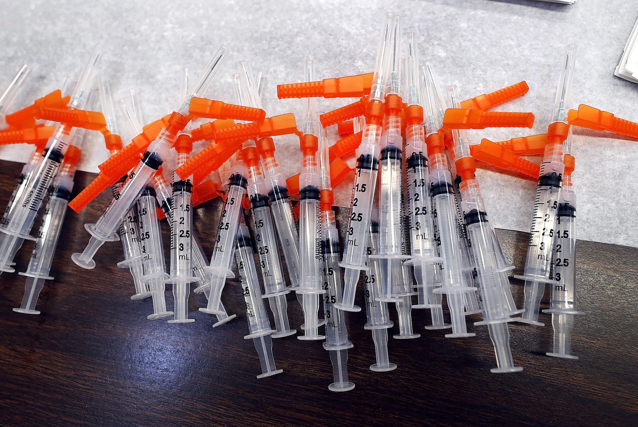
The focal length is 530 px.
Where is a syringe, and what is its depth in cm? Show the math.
Pixel: (366, 172)
Endpoints: (345, 309), (388, 13)
Size in the image = sqrt((388 - 345)^2 + (309 - 13)^2) = 299 px
Real size ≈ 14.3 cm
Depth = focal length * real size / size in the image = 530 * 14.3 / 299 = 25.3 cm
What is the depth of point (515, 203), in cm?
27.5
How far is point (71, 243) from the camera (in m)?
0.29
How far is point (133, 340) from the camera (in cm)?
27.5
